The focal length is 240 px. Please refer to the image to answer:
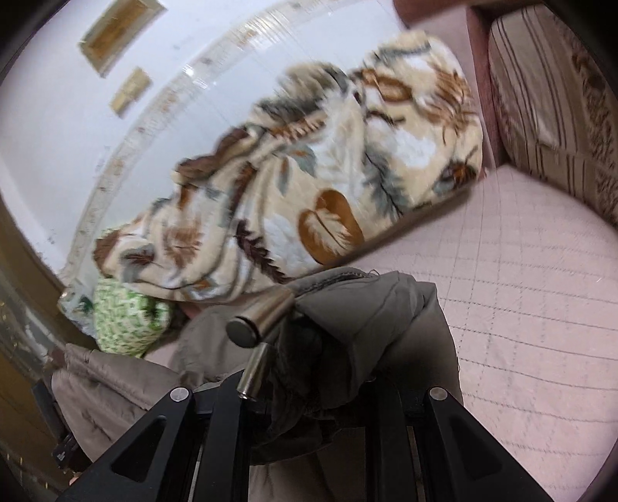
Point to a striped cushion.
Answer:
[549,97]

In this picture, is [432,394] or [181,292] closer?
[432,394]

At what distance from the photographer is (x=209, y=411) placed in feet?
0.197

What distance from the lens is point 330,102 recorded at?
425 millimetres

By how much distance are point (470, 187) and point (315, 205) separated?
31.0 cm

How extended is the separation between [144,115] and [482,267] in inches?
36.14

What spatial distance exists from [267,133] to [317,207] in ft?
0.732

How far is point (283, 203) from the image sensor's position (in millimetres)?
402

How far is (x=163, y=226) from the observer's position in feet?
1.674

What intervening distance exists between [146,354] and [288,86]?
0.891 m

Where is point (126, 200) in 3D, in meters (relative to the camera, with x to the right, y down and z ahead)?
(-0.658, -0.239, 0.662)

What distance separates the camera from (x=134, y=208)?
2.242ft

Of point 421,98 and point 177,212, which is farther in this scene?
point 177,212

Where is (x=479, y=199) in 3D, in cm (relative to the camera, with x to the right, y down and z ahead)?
(31.4, -12.0, 33.0)

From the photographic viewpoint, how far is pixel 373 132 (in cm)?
33.5

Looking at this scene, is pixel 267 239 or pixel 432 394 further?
pixel 267 239

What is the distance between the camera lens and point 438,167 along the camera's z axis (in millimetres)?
302

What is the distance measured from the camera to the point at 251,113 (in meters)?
0.458
